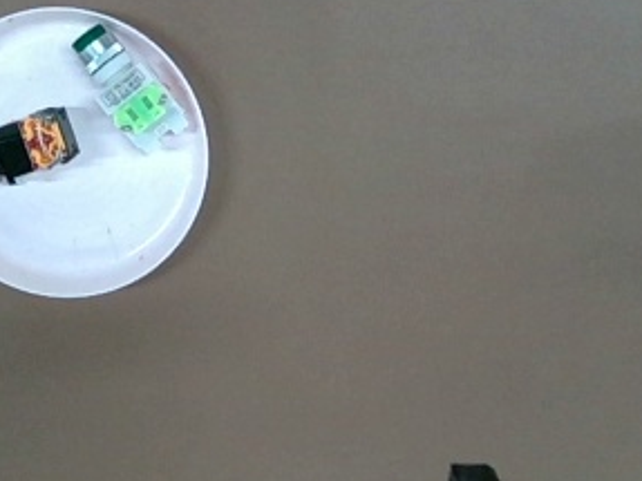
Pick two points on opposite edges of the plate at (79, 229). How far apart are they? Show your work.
Real size ≈ 18.5 cm
Edge pixels: (63, 7), (63, 296)
Apparent size = 296 - 7 = 289 px
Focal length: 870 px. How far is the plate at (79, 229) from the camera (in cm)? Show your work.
Depth = focal length · real size / apparent size = 870 · 18.5 / 289 = 55.7 cm
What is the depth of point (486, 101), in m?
0.550
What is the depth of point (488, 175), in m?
0.557
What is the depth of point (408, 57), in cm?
54.7
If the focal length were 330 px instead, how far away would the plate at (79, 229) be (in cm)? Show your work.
Depth = focal length · real size / apparent size = 330 · 18.5 / 289 = 21.1 cm
